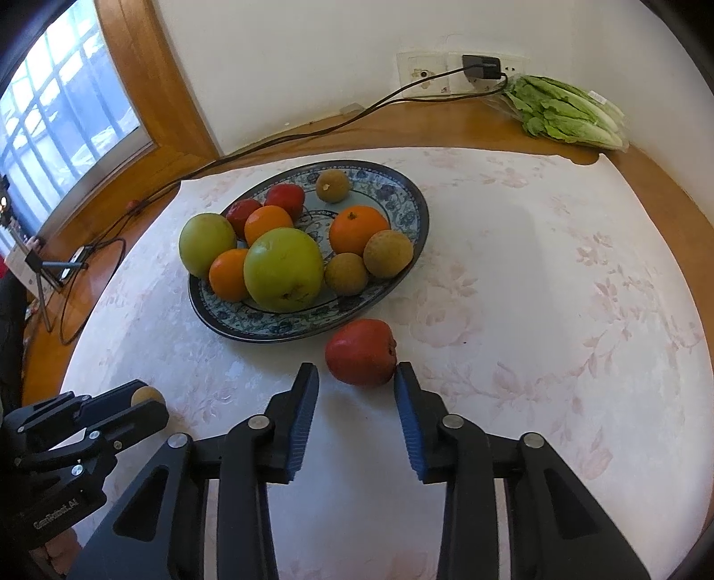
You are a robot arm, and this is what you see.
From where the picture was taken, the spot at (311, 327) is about five inches away.
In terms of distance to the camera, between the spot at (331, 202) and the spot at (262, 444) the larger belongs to the spot at (331, 202).
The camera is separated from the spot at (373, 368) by four inches.
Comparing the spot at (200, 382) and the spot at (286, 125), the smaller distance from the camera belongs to the spot at (200, 382).
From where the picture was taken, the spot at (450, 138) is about eleven inches away.
